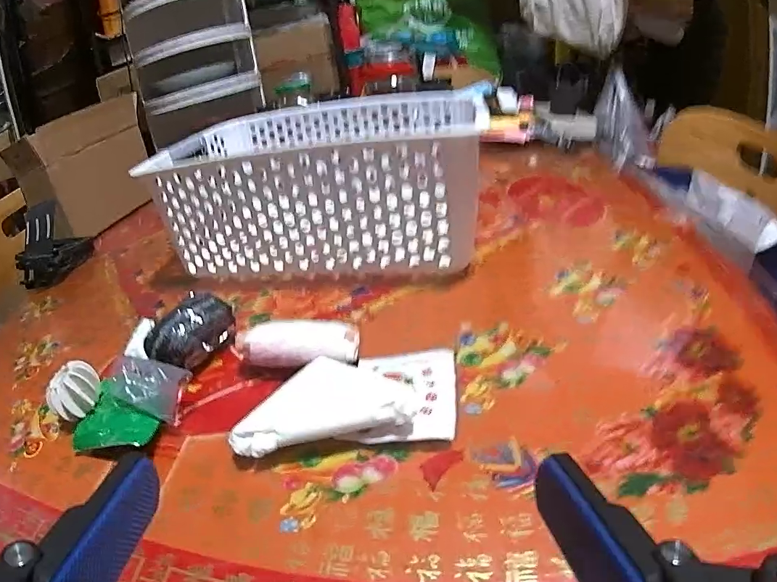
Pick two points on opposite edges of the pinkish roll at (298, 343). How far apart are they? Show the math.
Actual span ~ 8.0 cm
Endpoints: (233, 346), (359, 342)
Span in pixels = sqrt((359 - 233)**2 + (346 - 342)**2) = 126 px
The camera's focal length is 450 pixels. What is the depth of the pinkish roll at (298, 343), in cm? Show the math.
Depth = focal length * actual span / span in pixels = 450 * 8.0 / 126 = 28.6 cm
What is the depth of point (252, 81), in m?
0.721
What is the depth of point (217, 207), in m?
0.339
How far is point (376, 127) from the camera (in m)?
0.457
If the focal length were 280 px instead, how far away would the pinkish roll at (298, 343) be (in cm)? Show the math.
Depth = focal length * actual span / span in pixels = 280 * 8.0 / 126 = 17.8 cm
